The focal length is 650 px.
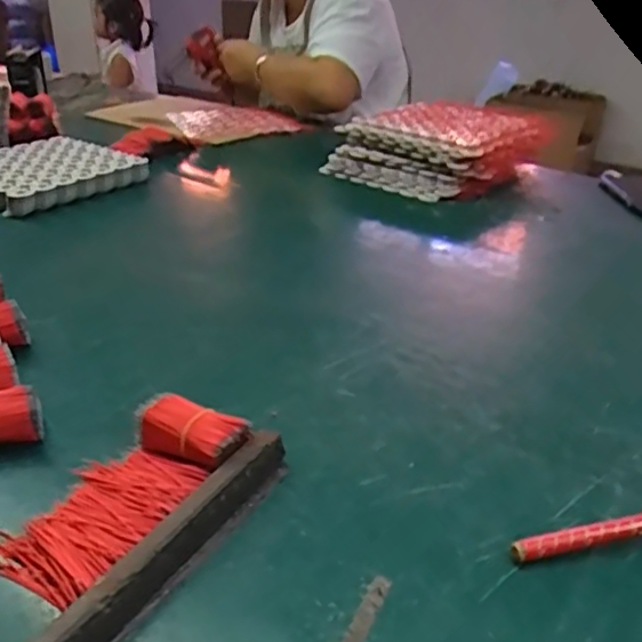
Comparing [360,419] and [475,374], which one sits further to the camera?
[475,374]

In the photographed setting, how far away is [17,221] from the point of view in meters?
0.818

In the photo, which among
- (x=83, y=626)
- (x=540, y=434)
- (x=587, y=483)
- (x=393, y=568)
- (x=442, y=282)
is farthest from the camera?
(x=442, y=282)

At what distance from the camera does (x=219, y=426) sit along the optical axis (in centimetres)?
41.1

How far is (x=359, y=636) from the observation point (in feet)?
1.043

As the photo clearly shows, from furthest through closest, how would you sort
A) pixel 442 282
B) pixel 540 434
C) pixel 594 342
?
pixel 442 282
pixel 594 342
pixel 540 434

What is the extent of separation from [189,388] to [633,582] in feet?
1.079

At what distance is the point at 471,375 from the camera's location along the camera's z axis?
0.525 meters

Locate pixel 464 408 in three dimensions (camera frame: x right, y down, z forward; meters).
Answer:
(0.107, 0.065, 0.486)

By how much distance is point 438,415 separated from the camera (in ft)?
1.565

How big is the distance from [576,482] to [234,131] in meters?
0.994

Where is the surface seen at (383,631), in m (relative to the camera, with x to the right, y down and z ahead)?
(0.031, 0.153, 0.321)

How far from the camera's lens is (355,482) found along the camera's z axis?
41.0cm

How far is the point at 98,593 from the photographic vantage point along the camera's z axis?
1.015 feet

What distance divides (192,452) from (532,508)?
213mm

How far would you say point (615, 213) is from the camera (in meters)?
0.879

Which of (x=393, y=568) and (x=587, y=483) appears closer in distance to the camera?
(x=393, y=568)

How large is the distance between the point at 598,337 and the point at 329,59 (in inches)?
31.64

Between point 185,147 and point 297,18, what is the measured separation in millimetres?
433

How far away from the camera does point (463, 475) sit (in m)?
0.419

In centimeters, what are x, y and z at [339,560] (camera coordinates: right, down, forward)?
(1.0, 13.1, 35.6)

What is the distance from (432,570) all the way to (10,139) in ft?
3.407

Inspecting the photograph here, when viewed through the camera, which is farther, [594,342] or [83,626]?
[594,342]
